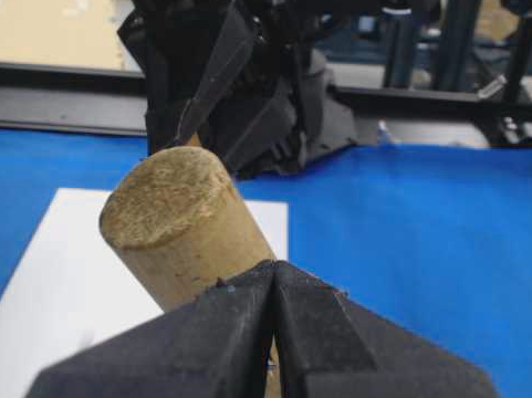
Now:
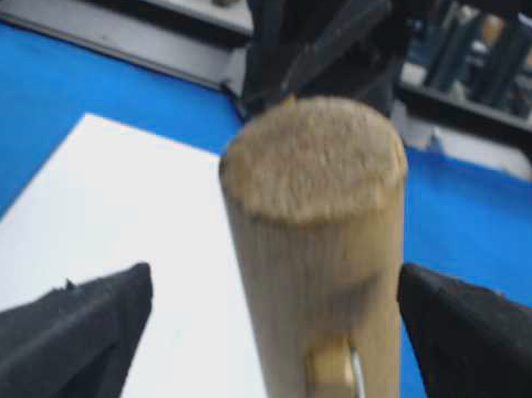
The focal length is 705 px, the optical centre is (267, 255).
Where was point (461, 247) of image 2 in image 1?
[424, 223]
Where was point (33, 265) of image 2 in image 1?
[37, 331]
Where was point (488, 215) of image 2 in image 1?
[445, 188]
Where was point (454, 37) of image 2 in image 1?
[401, 30]
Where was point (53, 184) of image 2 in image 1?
[41, 257]
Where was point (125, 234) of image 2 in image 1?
[113, 285]
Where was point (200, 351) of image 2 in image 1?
hidden
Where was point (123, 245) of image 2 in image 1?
[113, 295]
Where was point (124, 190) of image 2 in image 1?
[105, 247]
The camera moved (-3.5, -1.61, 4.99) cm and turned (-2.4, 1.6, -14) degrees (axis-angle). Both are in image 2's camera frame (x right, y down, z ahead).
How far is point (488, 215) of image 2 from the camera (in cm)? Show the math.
Match in image 1: (445, 188)
Lens distortion: small
Without the rotation = (445, 188) rotated by (2.4, -1.6, 14) degrees = (439, 202)
Shift in x = 439 - 488 = -49 px
Pixels from centre = 439 - 267 = 172 px
Depth = (focal length * move right - pixels from centre * move ahead) / shift = (705 * (-3.5) - 172 * 4.99) / (-49) = (-2467.5 - 858.28) / (-49) = -3325.78 / (-49) = 67.9 cm
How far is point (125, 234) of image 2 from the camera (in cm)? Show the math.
Match in image 1: (113, 285)
Lens distortion: small
Without the rotation = (113, 285) rotated by (2.4, -1.6, 14) degrees = (93, 215)
Shift in x = 93 - 125 = -32 px
Pixels from centre = 93 - 267 = -174 px
Depth = (focal length * move right - pixels from centre * move ahead) / shift = (705 * (-3.5) - (-174) * 4.99) / (-32) = (-2467.5 - (-868.26)) / (-32) = -1599.24 / (-32) = 50.0 cm
